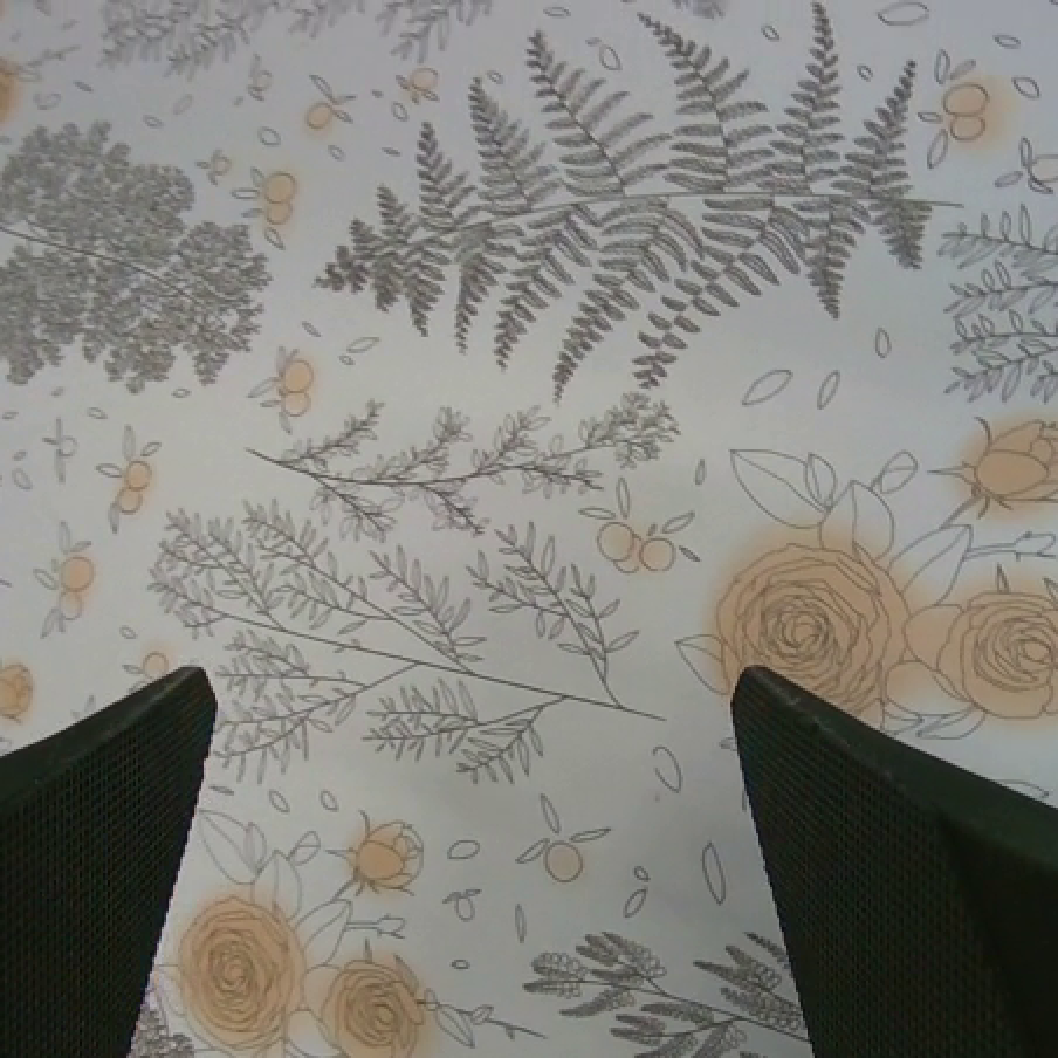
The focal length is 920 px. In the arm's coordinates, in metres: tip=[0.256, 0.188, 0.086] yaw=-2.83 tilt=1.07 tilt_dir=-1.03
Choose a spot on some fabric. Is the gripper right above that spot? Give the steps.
Fabric: pixel (473, 375)
Spot straight below the gripper: (593, 697)
Offset right in the image ≈ -0.030 m
Offset up in the image ≈ 0.083 m
Image right, in the arm's axes = (cos(yaw), sin(yaw)) = (cos(-2.83), sin(-2.83)) = (-0.952, -0.307)
Image up, in the arm's axes = (-sin(yaw), cos(yaw)) = (0.307, -0.952)
Move = offset right * image right + offset up * image up = -0.030 * (-0.952, -0.307) + 0.083 * (0.307, -0.952) = (0.054, -0.070) m
Target = tip + move = (0.256, 0.188) + (0.054, -0.070) = (0.310, 0.118) m
Length of the move = sqrt(0.054^2 + (-0.070)^2) = 0.088 m
Lined up (within 0.02 m)? 0.088 >= 0.02, so no
